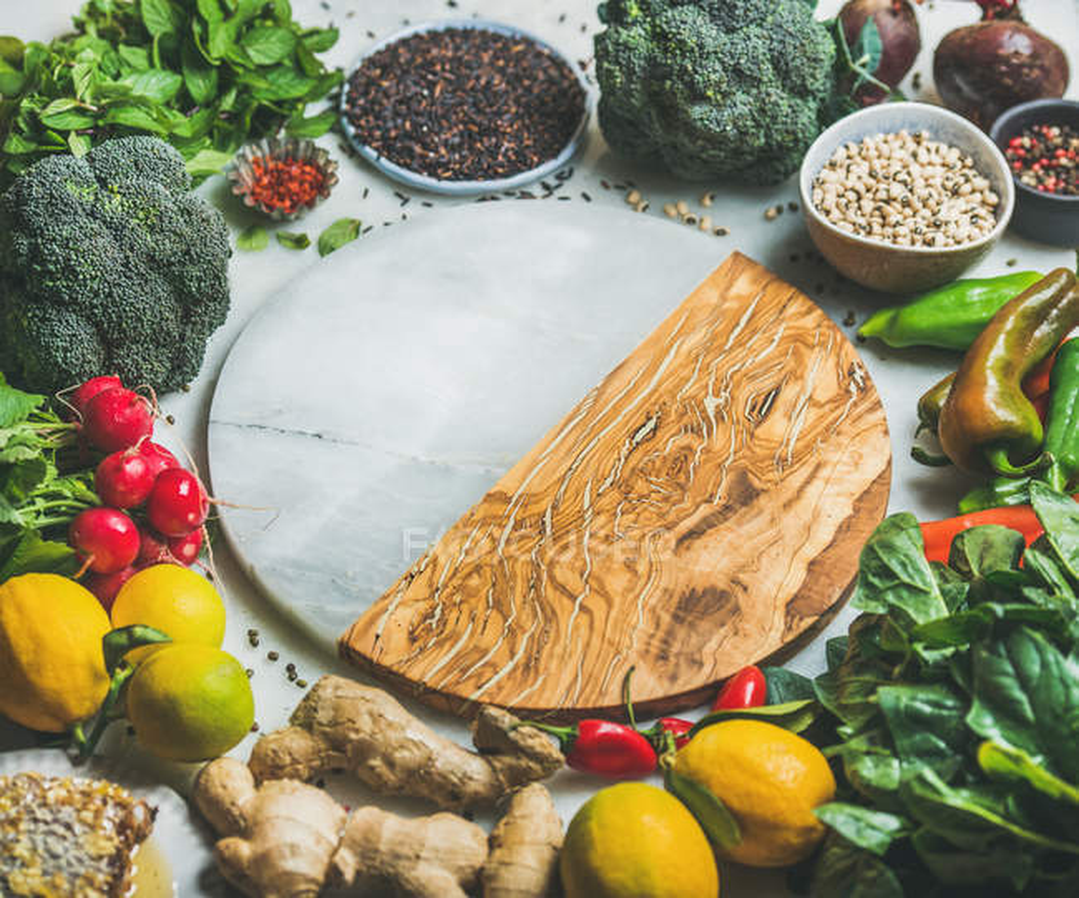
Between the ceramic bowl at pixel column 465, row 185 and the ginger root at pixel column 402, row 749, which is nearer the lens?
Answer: the ginger root
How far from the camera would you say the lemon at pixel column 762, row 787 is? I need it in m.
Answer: 0.804 m
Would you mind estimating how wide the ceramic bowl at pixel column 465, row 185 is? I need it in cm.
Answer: 15.9 cm
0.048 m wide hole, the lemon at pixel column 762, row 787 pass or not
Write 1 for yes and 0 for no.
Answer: 0
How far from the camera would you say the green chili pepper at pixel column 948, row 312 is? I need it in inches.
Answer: 40.0 in
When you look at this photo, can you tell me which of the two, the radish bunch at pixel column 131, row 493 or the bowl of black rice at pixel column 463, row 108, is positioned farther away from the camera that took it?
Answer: the bowl of black rice
